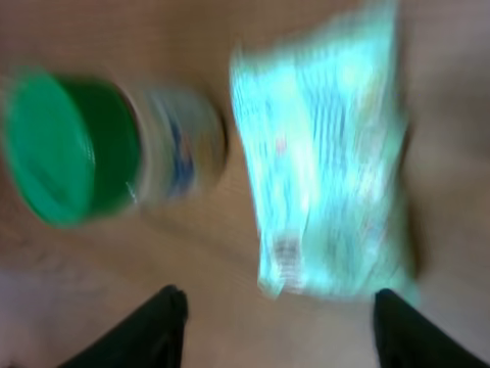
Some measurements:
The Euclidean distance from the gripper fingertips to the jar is 0.089 m.
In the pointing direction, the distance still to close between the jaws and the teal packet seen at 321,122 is 0.069 m.
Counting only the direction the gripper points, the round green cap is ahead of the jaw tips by 0.049 m.
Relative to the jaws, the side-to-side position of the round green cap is 0.083 m to the left.
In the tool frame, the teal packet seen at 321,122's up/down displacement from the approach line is 0.035 m up.
